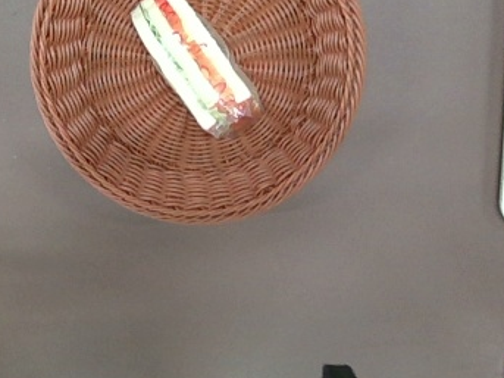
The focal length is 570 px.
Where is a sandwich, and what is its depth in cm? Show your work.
Pixel: (194, 58)
Endpoints: (165, 78), (218, 38)
Span in pixels = sqrt((218 - 165)^2 + (78 - 38)^2) = 66 px
Actual span ≈ 5.3 cm
Depth = focal length * actual span / span in pixels = 570 * 5.3 / 66 = 45.8 cm
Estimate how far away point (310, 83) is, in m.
0.542
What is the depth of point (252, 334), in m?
0.642
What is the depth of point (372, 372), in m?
0.655
